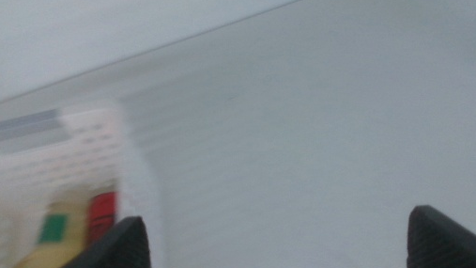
the red can at column 102, row 213 depth along approach from the jaw tips: 11.1 inches
approach-axis distance from fingertips to the yellow tea bottle at column 38, row 257: 8.9 inches
the yellow tea bottle at column 38, row 257 offset above or below gripper aim (wrist camera): Down: 6.8 inches
sideways alignment to the red can at column 102, row 213: Left: 6.9 inches
